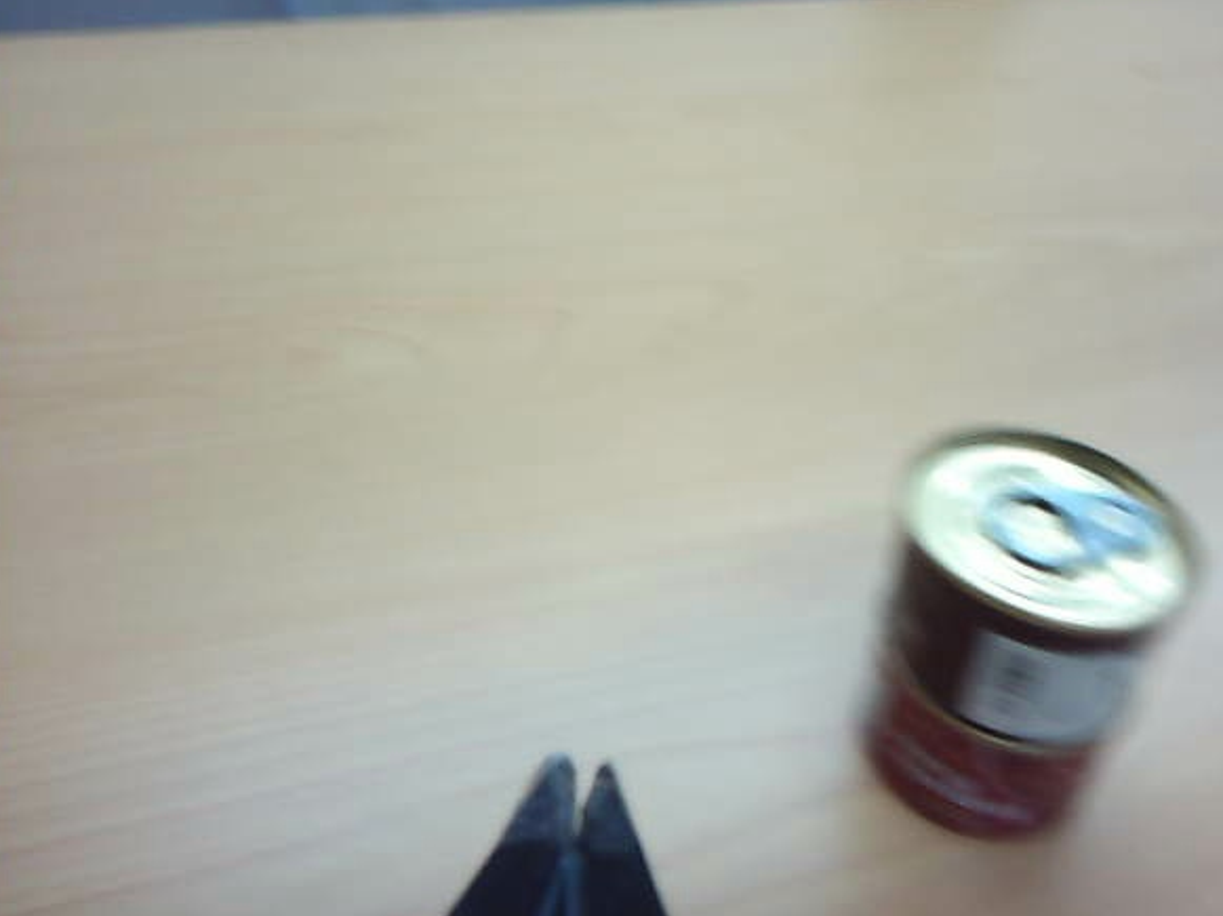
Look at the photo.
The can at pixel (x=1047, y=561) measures 4.8 centimeters across.
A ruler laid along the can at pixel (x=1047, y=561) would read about 8.5 centimeters.
